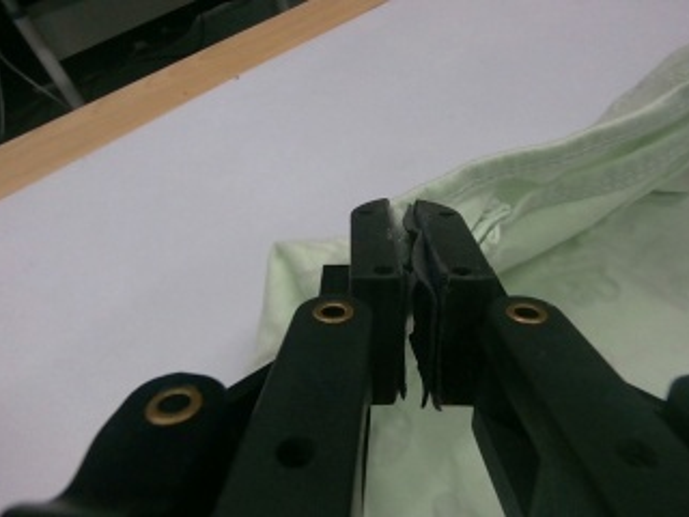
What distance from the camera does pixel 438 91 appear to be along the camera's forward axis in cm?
26.0

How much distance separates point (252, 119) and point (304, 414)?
0.792 feet

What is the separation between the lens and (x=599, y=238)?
0.173 m

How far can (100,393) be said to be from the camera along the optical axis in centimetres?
17.2

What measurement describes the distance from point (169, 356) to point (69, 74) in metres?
1.541

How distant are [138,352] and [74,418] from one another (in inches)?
1.17

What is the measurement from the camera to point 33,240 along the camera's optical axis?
231 millimetres

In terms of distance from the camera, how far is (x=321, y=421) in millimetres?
52

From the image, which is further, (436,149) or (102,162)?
(102,162)

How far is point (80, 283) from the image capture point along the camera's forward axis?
0.208m

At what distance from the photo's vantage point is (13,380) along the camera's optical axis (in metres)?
0.182

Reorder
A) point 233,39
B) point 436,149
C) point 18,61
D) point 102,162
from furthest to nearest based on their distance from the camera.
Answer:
1. point 18,61
2. point 233,39
3. point 102,162
4. point 436,149

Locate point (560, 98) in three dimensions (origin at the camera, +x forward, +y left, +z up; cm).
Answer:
(24.0, -11.4, 8.5)

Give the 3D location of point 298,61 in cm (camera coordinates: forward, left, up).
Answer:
(30.3, 2.9, 12.7)

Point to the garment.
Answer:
(599, 171)

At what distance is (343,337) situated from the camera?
6.6 centimetres

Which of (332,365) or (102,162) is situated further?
(102,162)

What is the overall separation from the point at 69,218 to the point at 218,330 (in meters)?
0.114
